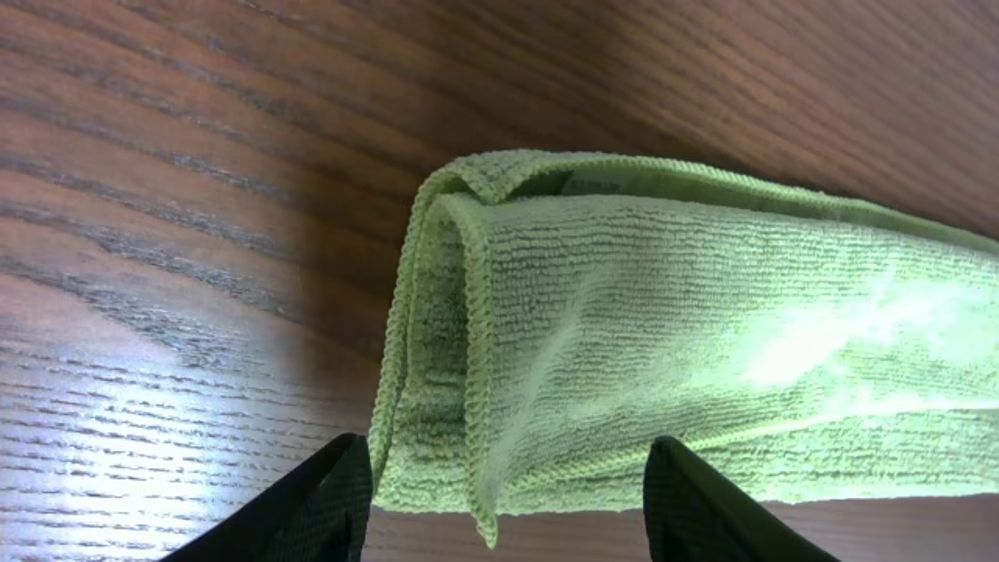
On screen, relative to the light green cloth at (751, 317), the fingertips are lower.
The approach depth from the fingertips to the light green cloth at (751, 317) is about 6.1 centimeters.
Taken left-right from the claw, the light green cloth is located 7.5 centimeters to the right.
